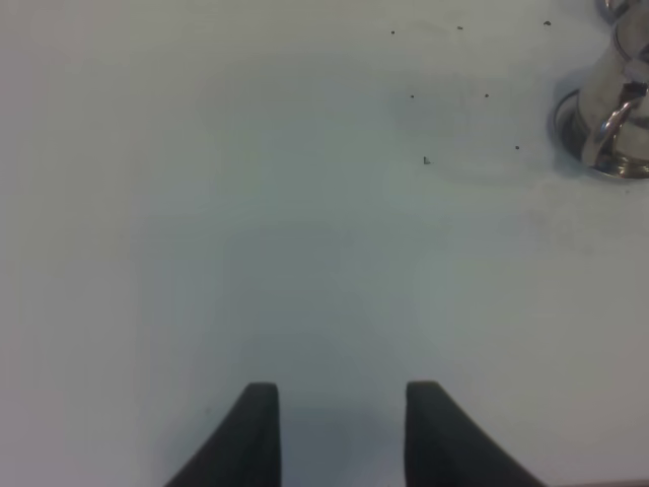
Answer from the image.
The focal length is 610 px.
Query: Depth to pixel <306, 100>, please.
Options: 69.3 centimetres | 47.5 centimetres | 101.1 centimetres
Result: 47.5 centimetres
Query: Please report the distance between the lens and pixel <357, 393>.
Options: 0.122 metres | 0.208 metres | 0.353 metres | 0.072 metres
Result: 0.353 metres
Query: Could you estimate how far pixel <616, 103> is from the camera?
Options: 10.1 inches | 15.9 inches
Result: 15.9 inches
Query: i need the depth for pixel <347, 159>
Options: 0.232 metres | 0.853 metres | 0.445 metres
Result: 0.445 metres
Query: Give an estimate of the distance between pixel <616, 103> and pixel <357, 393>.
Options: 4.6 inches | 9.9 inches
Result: 9.9 inches
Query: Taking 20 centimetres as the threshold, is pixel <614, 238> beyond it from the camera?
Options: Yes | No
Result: Yes
